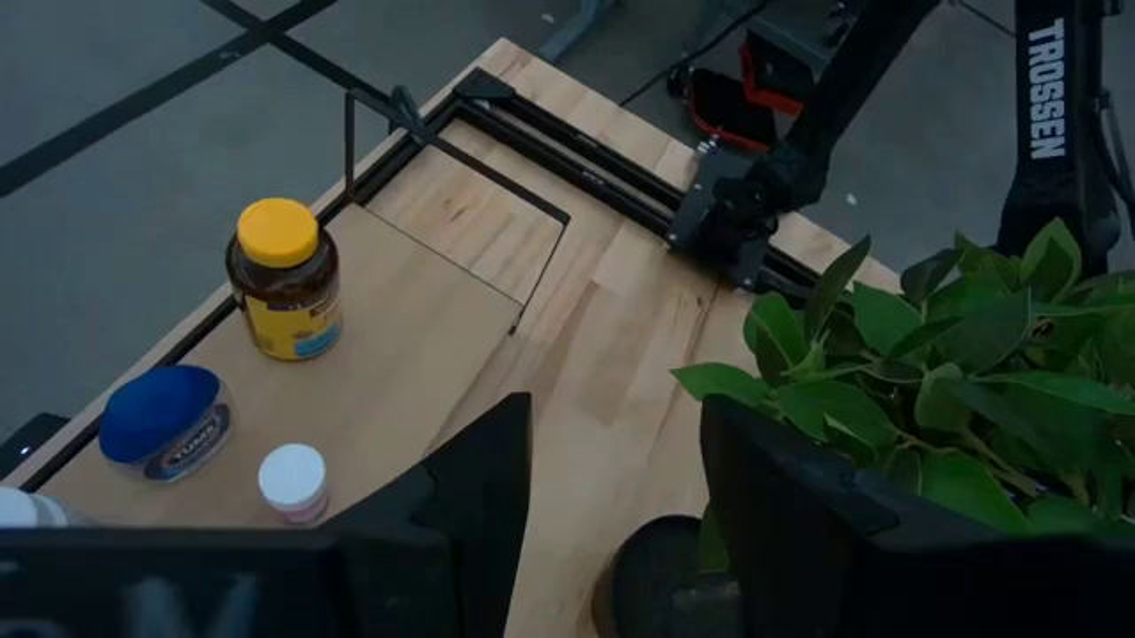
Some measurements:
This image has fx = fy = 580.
For a robot that picked up the blue cap at pixel (155,406), which way would it carry it to reach the plant, left or right in the frame?
right

Which direction, right or left, gets the plant over to the white bottle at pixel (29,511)?
left

is a 2 cm opening between the fingers too small for the blue cap at pixel (155,406)?
yes

If the white bottle is your reference, is the blue cap at pixel (155,406) up or down in this image?
up

Is the plant farther from or closer to the camera than the white bottle? State which.
closer

Would a robot that picked up the blue cap at pixel (155,406) and carried it to the plant need to move it farther from the camera or closer to the camera?
closer

Is the plant down or up from the white bottle, going by the image?
up

